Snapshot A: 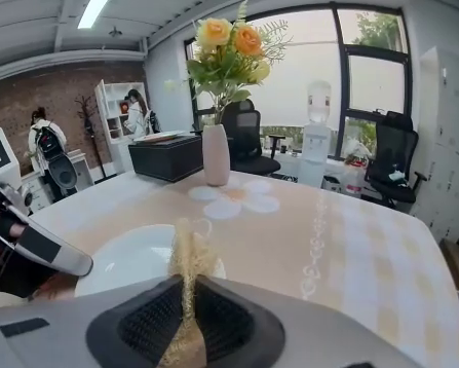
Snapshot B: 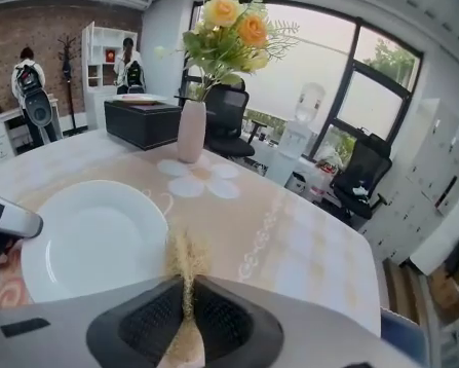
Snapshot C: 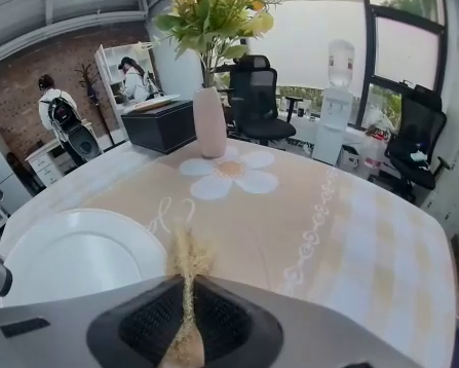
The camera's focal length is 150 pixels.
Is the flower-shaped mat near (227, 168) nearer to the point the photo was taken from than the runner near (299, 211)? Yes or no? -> No
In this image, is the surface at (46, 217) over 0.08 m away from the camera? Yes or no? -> Yes
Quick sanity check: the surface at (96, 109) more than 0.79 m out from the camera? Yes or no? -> Yes
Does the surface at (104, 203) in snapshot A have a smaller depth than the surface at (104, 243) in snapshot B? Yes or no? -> No
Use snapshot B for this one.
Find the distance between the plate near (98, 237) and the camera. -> About 0.12 m
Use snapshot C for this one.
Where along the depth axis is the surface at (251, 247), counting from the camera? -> About 0.15 m
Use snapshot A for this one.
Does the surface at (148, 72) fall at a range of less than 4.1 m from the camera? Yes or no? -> Yes
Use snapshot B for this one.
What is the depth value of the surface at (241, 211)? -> About 0.25 m
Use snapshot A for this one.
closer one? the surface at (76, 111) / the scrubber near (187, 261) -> The scrubber near (187, 261)
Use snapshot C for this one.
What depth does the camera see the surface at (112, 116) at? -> About 2.27 m
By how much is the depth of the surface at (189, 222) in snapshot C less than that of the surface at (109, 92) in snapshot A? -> 1.93 m
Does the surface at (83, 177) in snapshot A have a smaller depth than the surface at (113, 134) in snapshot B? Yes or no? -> No
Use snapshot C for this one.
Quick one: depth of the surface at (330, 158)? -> About 1.74 m
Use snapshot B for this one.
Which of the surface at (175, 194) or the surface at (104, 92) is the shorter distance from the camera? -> The surface at (175, 194)
